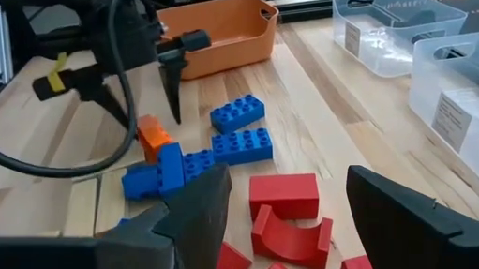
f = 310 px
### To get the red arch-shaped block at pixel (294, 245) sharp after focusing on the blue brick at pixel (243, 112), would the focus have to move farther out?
no

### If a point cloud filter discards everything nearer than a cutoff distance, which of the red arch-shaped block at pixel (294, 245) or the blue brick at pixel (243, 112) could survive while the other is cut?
the blue brick

